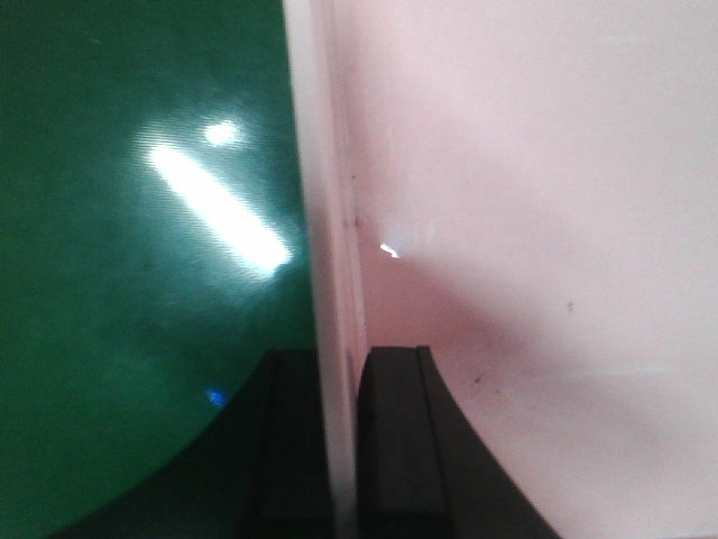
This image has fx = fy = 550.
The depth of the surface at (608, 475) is 17.9 cm.
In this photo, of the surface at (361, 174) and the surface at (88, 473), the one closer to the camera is the surface at (361, 174).
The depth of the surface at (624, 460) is 17.8 cm.
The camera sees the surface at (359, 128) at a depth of 18.2 cm.
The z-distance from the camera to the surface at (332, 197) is 17.9 cm.
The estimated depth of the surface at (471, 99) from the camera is 17.8 cm.
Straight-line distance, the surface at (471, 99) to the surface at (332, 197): 5.4 cm.
